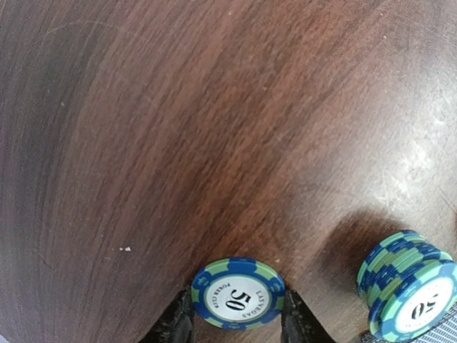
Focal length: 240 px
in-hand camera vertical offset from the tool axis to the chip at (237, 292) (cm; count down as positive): -0.8
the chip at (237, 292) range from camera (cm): 8.9
